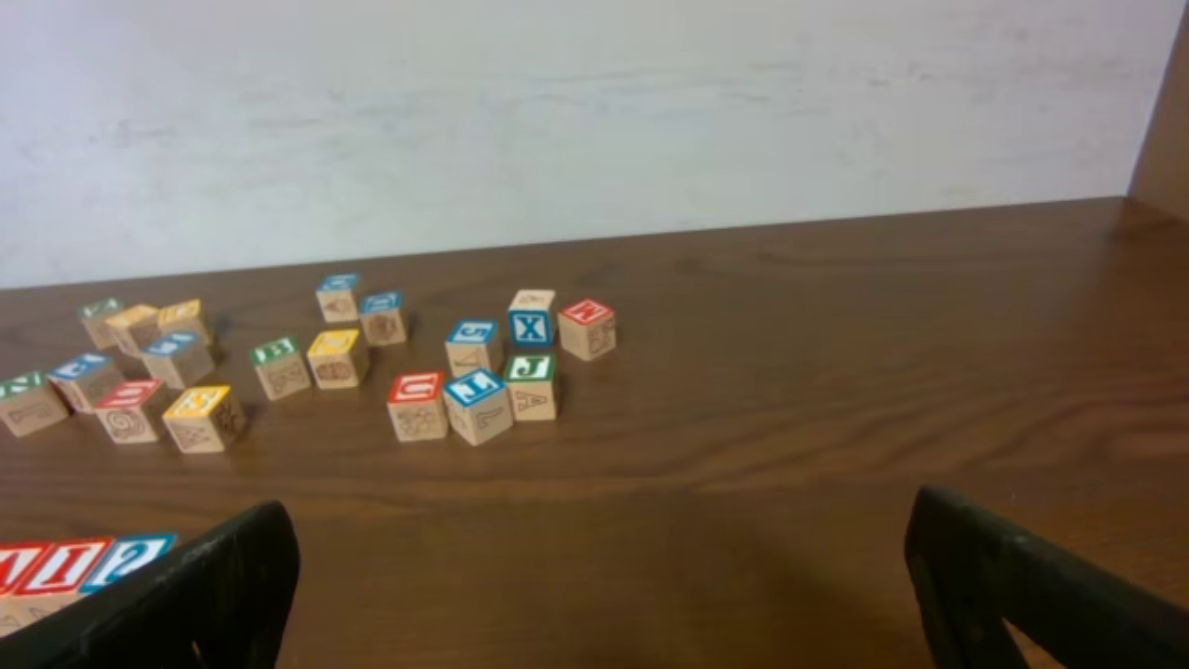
Q: How wide is the cube seen at (476, 393) from the gripper's point of view? Tell me briefly.
A: The cube seen at (476, 393): about 36 mm.
Q: For this image, determine the depth of the cube seen at (476, 393). Answer in a sentence.
A: It's about 356 mm away.
